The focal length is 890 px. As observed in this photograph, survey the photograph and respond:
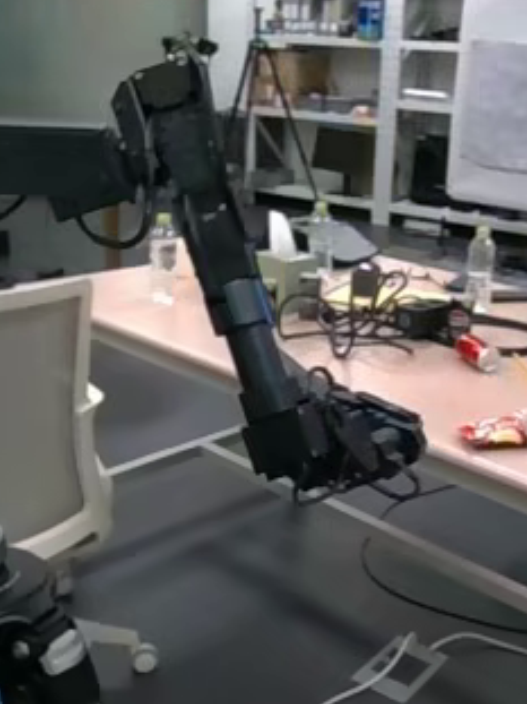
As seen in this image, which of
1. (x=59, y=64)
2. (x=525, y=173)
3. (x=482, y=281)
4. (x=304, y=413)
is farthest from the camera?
(x=59, y=64)

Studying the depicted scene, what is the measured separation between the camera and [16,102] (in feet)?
22.990

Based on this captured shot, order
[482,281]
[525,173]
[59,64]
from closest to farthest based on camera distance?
[482,281] → [525,173] → [59,64]

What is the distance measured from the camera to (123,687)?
6.423ft

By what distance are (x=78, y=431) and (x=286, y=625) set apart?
746 mm

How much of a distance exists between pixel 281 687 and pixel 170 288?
1.009 m

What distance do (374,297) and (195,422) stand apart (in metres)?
1.408

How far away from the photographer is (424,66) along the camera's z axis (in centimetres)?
691.2

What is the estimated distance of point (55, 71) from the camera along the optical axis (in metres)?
7.149

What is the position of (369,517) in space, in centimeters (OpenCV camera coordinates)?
(30.8, 48.0, 252.4)

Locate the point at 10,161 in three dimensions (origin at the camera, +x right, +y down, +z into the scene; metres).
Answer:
(-0.140, -0.104, 0.524)

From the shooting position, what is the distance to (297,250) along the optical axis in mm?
2347

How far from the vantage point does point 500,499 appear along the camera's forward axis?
52.59 inches

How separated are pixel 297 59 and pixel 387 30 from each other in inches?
32.86

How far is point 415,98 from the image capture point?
682.0 centimetres

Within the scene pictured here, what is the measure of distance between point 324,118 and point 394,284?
16.237ft

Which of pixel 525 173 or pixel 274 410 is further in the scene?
pixel 525 173

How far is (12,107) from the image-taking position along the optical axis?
22.930 feet

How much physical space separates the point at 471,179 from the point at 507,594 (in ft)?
15.291

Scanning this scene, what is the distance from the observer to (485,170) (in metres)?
6.169

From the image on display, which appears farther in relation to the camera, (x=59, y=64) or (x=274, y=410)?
(x=59, y=64)

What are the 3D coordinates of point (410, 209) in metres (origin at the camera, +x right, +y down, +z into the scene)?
(1.142, -1.085, 6.924)

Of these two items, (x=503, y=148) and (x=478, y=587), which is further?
(x=503, y=148)
